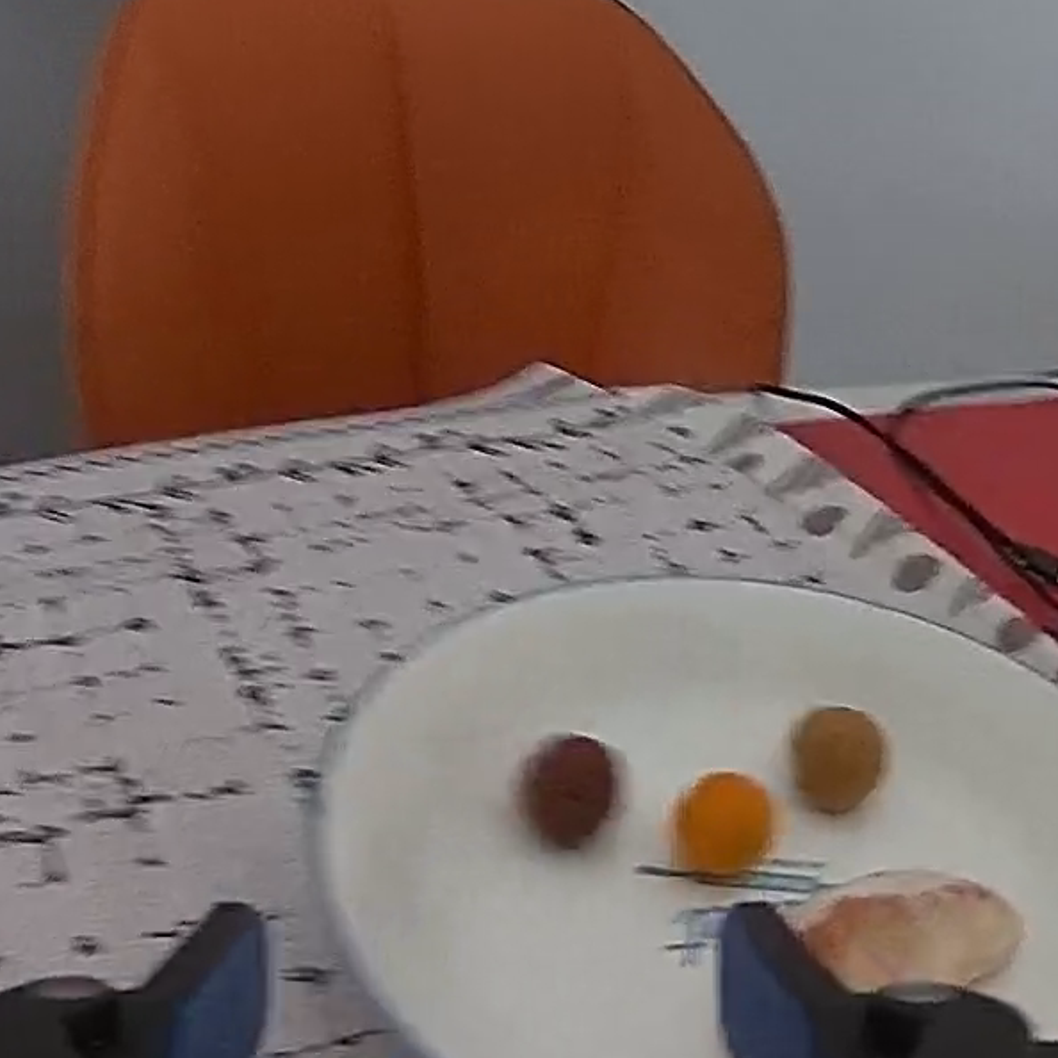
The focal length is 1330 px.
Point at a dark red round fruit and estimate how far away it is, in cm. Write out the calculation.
Location: (569, 788)
Endpoints: (568, 734), (568, 852)
Apparent size = 852 − 734 = 118 px
True size ≈ 2.8 cm
Distance from the camera = focal length × true size / apparent size = 1330 × 2.8 / 118 = 31.6 cm
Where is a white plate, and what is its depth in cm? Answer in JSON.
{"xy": [1049, 713], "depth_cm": 32.8}
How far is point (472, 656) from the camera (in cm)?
32.8
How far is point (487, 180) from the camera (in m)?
0.801
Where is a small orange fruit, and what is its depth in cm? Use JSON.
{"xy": [724, 823], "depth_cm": 30.3}
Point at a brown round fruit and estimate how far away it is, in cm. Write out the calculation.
Location: (836, 757)
Endpoints: (838, 706), (838, 816)
Apparent size = 816 − 706 = 110 px
True size ≈ 2.8 cm
Distance from the camera = focal length × true size / apparent size = 1330 × 2.8 / 110 = 33.9 cm
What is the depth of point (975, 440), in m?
0.585
